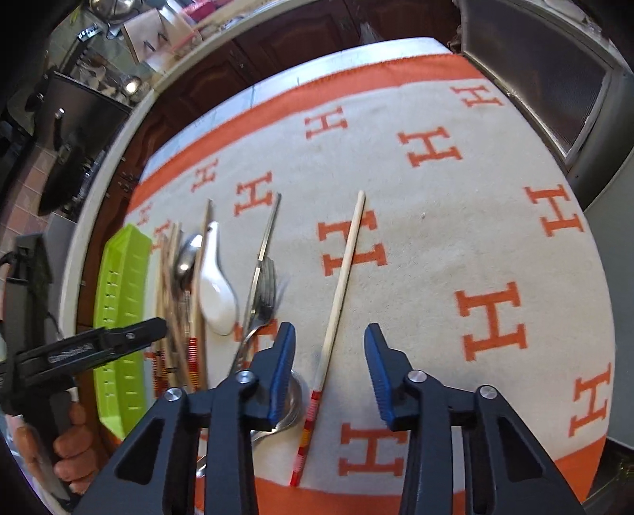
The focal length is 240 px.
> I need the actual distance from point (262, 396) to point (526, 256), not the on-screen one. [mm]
180 millimeters.
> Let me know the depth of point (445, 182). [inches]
6.5 inches.
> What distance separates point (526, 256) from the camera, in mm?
129 millimeters.
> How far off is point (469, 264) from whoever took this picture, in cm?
14.5 centimeters.
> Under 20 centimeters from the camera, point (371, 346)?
Yes.
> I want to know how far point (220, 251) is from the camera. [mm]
229 millimeters.
